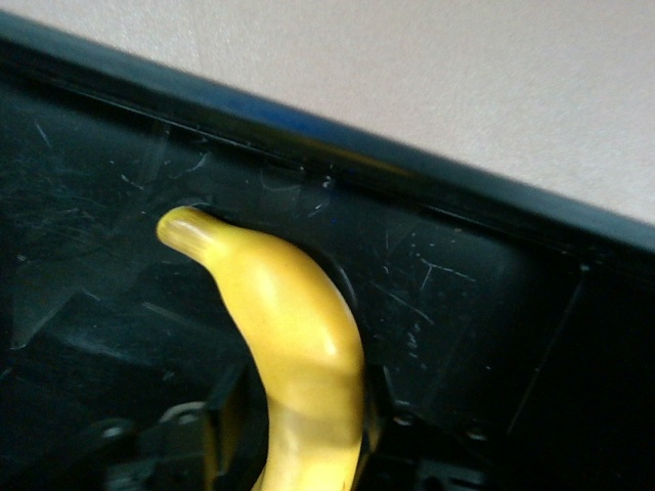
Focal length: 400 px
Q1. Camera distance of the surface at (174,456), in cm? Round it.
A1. Roughly 9cm from the viewpoint.

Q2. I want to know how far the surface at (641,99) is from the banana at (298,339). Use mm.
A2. That's roughly 153mm.

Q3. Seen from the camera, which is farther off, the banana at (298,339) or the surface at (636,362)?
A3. The surface at (636,362) sits farther back.

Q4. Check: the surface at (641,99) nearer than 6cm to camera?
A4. No

